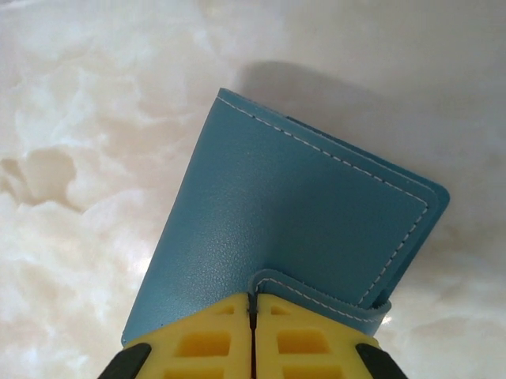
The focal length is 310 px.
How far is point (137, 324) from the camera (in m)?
0.119
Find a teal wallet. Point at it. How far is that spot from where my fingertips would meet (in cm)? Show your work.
Where the fingertips would meet: pixel (255, 310), depth ≈ 9.3 cm
Teal wallet: pixel (287, 212), depth ≈ 9.1 cm
Ahead = object depth - fingertip depth = 9.1 - 9.3 = -0.2 cm
Right of the fingertips ≈ 0.9 cm
Down from the fingertips ≈ -3.0 cm
Total distance = sqrt(ahead^2 + right^2 + down^2) = sqrt((-0.2)^2 + 0.9^2 + (-3.0)^2) = 3.1 cm
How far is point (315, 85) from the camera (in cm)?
10.3
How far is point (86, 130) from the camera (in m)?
0.127
